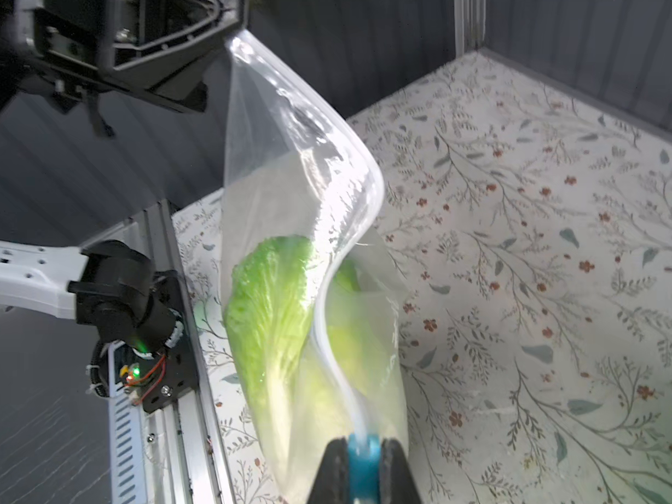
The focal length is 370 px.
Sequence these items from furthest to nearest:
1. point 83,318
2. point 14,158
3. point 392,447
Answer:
point 14,158 > point 83,318 > point 392,447

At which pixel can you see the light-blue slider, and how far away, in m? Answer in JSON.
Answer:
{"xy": [364, 468], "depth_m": 0.086}

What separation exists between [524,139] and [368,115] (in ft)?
0.997

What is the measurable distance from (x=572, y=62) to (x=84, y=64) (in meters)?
0.729

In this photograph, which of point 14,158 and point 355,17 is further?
point 355,17

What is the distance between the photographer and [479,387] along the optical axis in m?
0.381

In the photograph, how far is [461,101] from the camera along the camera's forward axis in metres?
0.685

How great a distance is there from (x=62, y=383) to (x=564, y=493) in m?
0.635

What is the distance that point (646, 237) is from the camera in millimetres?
420

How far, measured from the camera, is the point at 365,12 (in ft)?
2.295

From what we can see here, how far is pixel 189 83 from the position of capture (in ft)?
0.762

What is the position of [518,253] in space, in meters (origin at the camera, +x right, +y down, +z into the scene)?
(0.238, 0.002, 0.460)

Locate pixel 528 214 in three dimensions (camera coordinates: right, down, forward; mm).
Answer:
(269, -49, 490)

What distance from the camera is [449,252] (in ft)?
1.617

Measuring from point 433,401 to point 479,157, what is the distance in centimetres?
37.8

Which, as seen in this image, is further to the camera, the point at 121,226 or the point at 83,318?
the point at 121,226

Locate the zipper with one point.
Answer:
(335, 357)

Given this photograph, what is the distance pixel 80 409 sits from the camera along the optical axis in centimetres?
51.9

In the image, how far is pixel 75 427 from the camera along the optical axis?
1.655 feet
